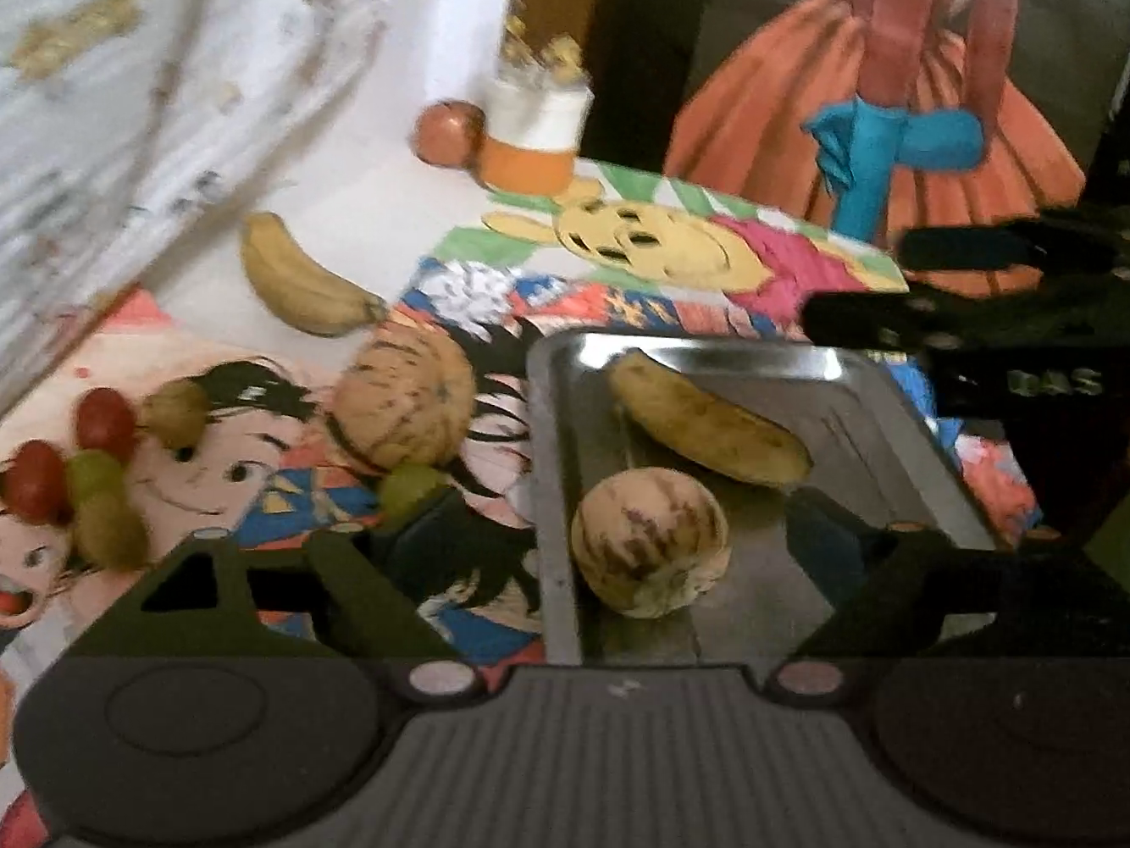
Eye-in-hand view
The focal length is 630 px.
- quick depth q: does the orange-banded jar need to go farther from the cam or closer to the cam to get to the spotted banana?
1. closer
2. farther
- 1
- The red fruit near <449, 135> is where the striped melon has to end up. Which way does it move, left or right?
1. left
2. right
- 1
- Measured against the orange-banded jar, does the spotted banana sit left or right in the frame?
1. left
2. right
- 2
